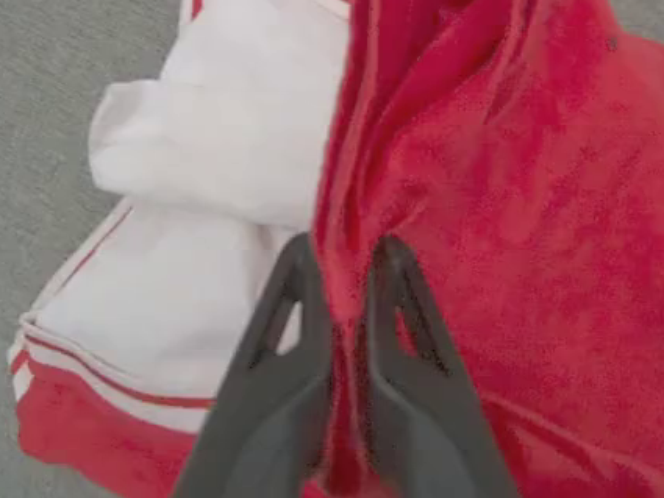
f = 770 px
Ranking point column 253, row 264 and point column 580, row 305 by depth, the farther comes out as point column 253, row 264.
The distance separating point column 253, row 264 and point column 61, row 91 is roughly 11.6 cm.
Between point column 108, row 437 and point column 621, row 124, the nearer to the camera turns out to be point column 621, row 124.
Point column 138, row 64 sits 26.2 cm from the camera.
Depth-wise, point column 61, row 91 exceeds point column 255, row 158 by 6.8 cm.
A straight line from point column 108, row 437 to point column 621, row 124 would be 17.6 cm long.
